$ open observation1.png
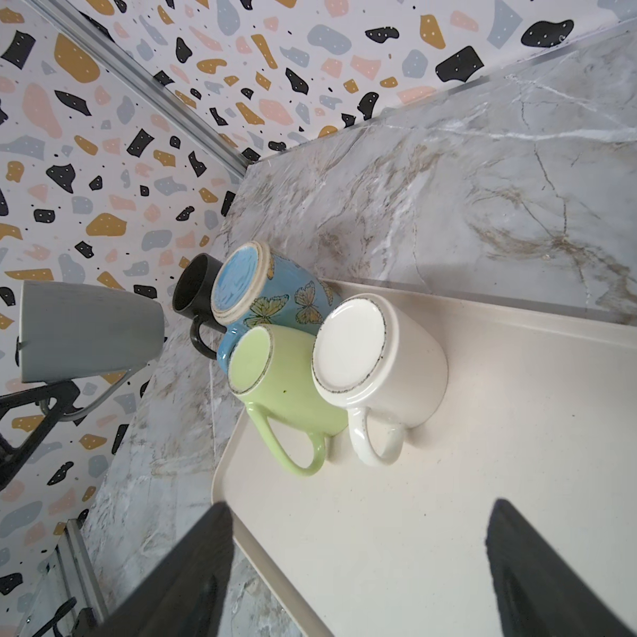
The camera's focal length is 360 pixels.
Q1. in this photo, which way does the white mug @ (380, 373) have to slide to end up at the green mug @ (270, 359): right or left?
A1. left

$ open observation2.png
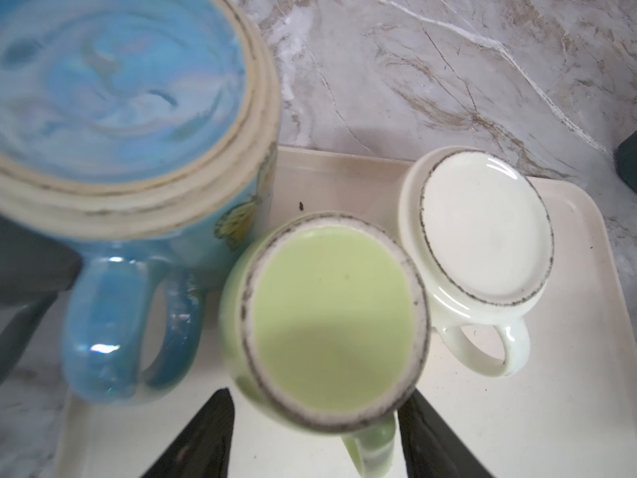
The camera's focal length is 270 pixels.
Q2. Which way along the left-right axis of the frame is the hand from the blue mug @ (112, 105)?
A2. right

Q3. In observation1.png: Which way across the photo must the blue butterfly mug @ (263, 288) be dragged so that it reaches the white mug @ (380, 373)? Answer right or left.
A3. right

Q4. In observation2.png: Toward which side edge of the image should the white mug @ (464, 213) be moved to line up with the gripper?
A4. left

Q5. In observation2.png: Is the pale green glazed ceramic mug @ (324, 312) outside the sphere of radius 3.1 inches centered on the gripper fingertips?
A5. no

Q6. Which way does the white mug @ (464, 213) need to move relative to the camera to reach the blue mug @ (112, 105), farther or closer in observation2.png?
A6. closer

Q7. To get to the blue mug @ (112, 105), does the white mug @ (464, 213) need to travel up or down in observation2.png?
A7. up

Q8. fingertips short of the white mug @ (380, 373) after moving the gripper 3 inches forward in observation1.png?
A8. yes

